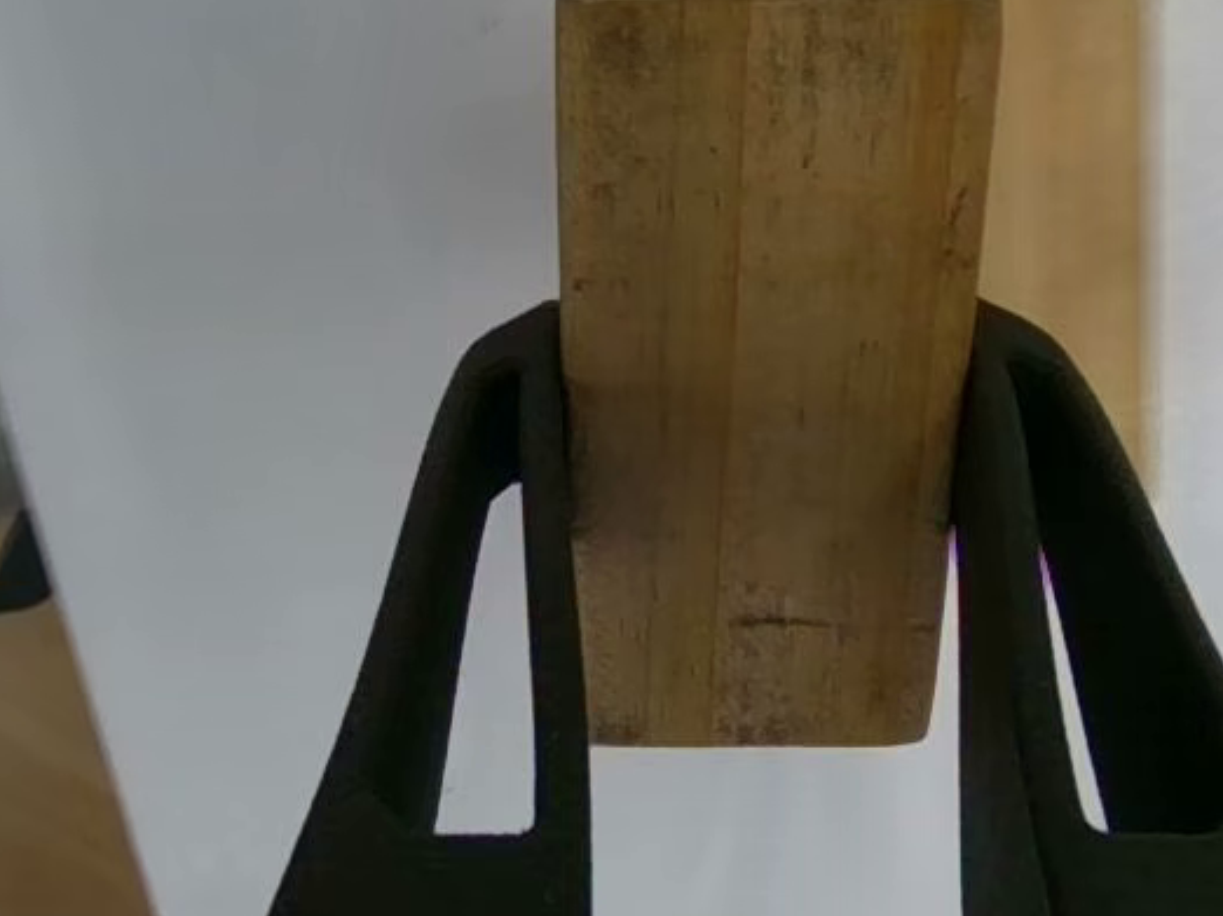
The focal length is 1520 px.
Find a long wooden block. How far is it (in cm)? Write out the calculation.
Position in the image: (706, 584)
Opposite edges: (563, 352), (966, 352)
Span in pixels = 966 − 563 = 403 px
Real span ≈ 3.1 cm
Depth = focal length × real span / span in pixels = 1520 × 3.1 / 403 = 11.7 cm
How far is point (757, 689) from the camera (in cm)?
13.2
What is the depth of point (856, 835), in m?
0.231
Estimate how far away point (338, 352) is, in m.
0.198
